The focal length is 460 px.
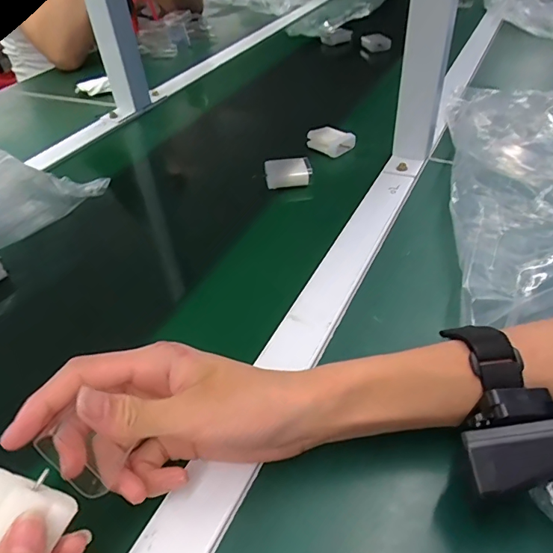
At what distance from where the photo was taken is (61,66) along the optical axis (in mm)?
909

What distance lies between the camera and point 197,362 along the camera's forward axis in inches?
9.60

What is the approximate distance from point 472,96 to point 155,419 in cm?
63.8

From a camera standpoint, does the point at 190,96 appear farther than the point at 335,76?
Yes

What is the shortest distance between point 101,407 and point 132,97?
0.611 meters

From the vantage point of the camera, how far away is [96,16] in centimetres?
63.9

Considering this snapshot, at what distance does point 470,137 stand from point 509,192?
8.3cm

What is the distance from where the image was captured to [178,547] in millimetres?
244

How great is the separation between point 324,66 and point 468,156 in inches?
22.00

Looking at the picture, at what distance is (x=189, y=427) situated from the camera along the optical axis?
224 millimetres

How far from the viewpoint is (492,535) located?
0.846ft

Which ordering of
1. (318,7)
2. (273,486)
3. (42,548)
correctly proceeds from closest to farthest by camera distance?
(42,548), (273,486), (318,7)

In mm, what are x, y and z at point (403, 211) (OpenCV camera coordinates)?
(133, -68, 482)

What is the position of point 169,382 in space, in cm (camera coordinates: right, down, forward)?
(-5.7, 5.7, 24.3)

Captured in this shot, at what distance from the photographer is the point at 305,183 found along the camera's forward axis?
1.711ft

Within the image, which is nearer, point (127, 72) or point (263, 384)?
point (263, 384)

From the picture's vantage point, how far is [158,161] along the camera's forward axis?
80.2cm

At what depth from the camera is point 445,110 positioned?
26.15 inches

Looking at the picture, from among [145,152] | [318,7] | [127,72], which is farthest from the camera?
[318,7]

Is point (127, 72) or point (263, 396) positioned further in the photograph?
point (127, 72)

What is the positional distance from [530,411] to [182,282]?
0.798 meters

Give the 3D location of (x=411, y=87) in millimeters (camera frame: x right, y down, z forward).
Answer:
(143, -200, 494)

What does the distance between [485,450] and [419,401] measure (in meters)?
0.042
